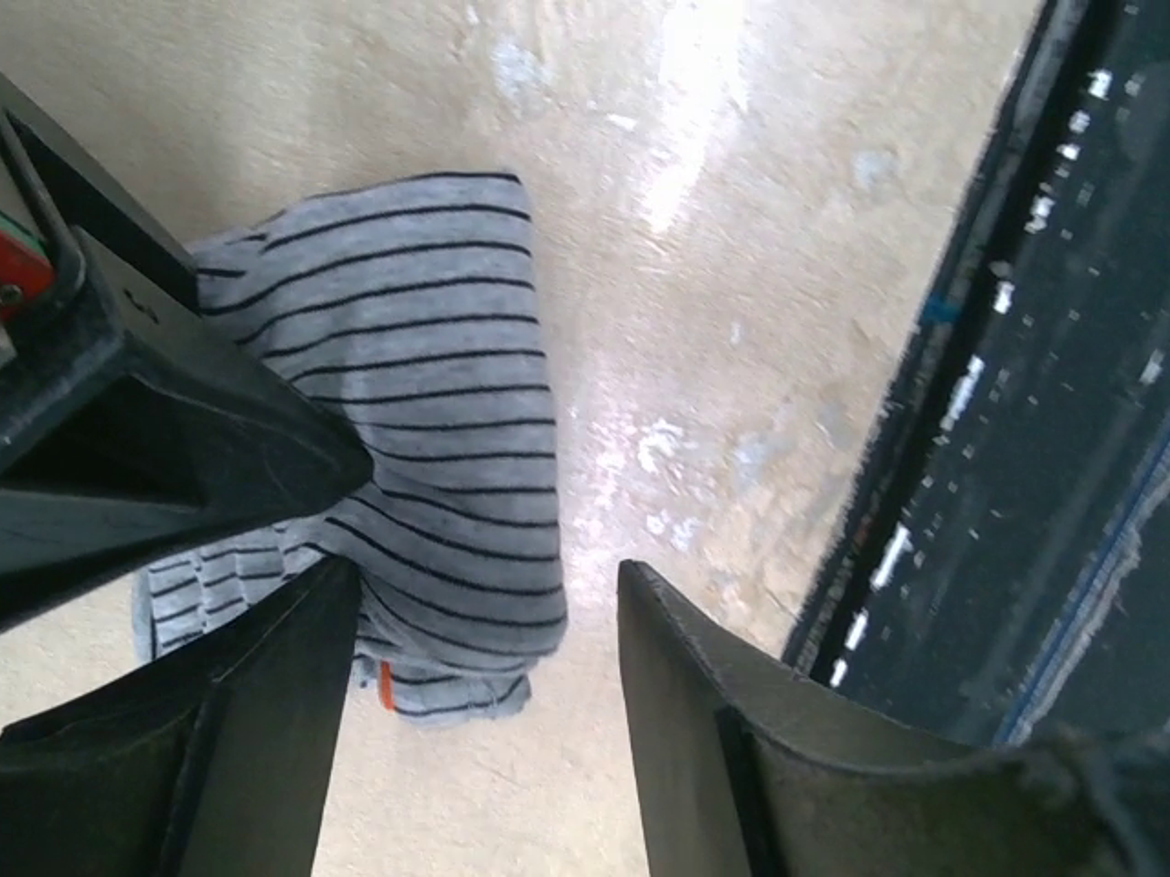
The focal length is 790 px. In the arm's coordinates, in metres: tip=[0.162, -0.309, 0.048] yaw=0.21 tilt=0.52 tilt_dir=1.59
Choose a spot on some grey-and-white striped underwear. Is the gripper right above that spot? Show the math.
Grey-and-white striped underwear: pixel (370, 291)
Going straight down, the gripper lands at: (484, 572)
Gap right in the image ≈ -0.019 m
Gap up in the image ≈ 0.051 m
Image right, in the arm's axes = (cos(yaw), sin(yaw)) = (cos(0.21), sin(0.21)) = (0.978, 0.208)
Image up, in the arm's axes = (-sin(yaw), cos(yaw)) = (-0.208, 0.978)
Move = gap right * image right + gap up * image up = -0.019 * (0.978, 0.208) + 0.051 * (-0.208, 0.978) = (-0.029, 0.046) m
Goal = tip + move = (0.162, -0.309) + (-0.029, 0.046) = (0.133, -0.263) m
Distance to move = sqrt((-0.029)^2 + 0.046^2) = 0.054 m
Lined up (within 0.02 m)? 0.054 >= 0.02, so no
